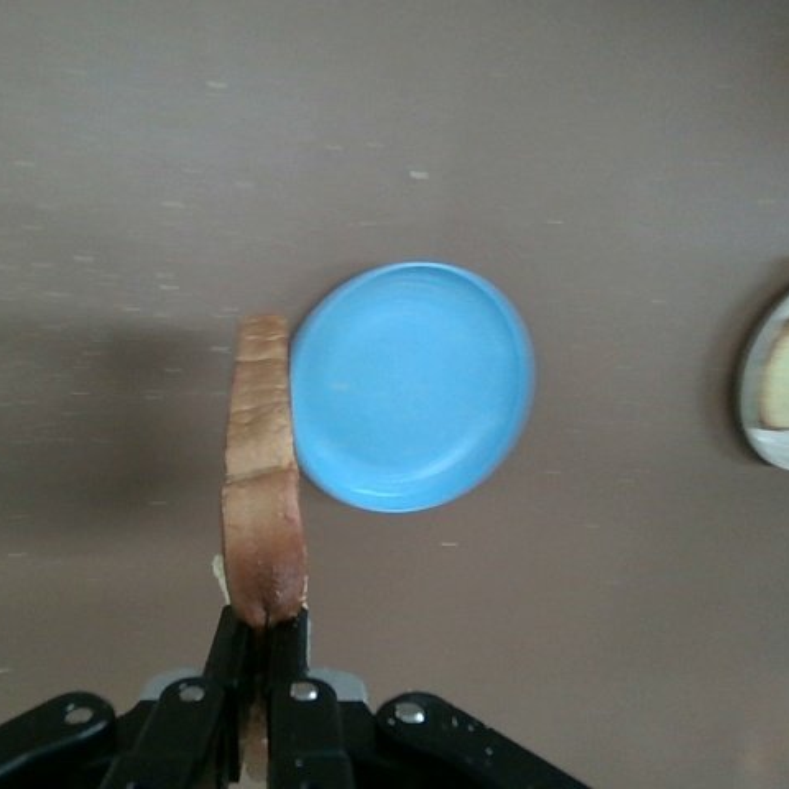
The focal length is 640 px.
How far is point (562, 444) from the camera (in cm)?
56.3
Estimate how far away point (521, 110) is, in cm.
47.1
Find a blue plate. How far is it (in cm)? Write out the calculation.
Position in the image: (413, 365)
Endpoints: (412, 263), (412, 510)
Span in the image = 510 − 263 = 247 px
Real span ≈ 19.6 cm
Depth = focal length × real span ÷ span in the image = 640 × 19.6 ÷ 247 = 50.8 cm
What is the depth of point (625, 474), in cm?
59.0
